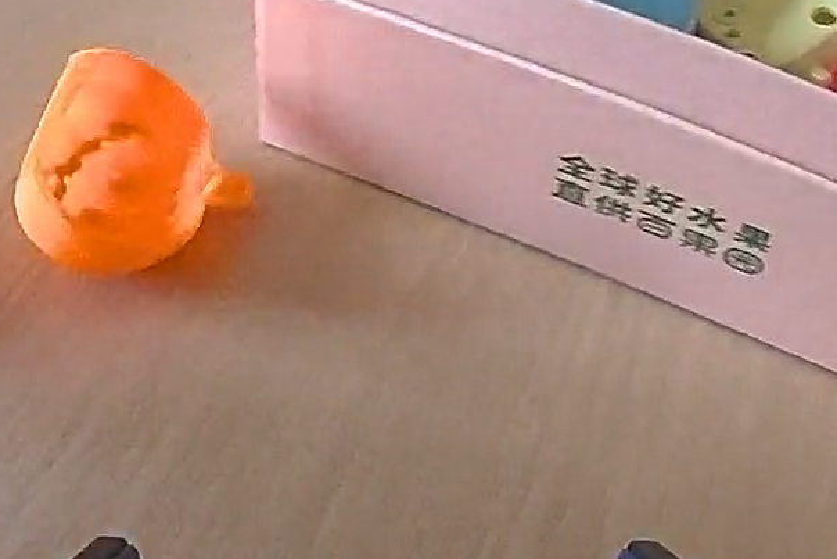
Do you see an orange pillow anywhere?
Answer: no
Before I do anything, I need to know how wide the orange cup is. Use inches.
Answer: 1.9in
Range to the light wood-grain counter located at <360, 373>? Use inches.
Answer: 8.5in
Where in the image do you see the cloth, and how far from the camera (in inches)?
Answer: not found
